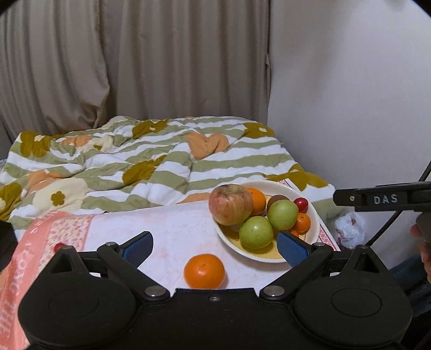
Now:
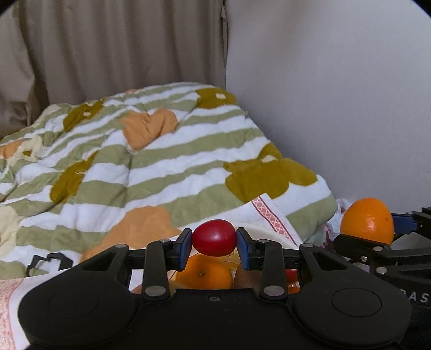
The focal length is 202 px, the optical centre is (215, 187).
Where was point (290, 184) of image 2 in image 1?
[307, 184]
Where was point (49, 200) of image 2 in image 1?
[121, 181]
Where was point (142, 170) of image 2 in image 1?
[201, 173]
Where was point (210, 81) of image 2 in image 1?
[254, 118]
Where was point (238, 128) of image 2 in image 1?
[274, 153]
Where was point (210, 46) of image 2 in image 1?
[256, 88]
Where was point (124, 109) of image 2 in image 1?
[186, 129]
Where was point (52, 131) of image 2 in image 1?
[122, 135]
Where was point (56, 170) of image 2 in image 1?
[127, 162]
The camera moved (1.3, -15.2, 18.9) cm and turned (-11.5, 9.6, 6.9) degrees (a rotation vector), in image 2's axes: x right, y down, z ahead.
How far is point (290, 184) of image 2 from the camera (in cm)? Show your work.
Match in image 1: (307, 184)
Lens distortion: too large to triangulate
Depth ≈ 43.8 cm
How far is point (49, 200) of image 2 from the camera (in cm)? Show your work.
Match in image 1: (121, 181)
Lens distortion: too large to triangulate
Depth ≈ 46.5 cm
